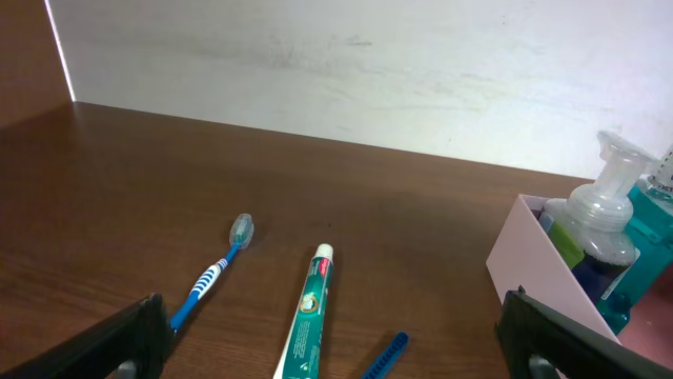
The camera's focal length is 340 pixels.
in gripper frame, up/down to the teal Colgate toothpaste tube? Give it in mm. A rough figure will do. 144mm down
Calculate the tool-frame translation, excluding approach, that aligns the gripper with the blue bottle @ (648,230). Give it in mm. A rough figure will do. 236mm right, 68mm down
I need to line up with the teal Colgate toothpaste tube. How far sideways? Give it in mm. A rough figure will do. 26mm left
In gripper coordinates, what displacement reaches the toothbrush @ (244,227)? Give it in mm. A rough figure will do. 96mm left, 117mm down, 228mm forward
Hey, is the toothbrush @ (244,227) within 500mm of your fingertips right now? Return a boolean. True
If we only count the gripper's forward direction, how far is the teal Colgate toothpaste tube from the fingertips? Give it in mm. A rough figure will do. 96mm
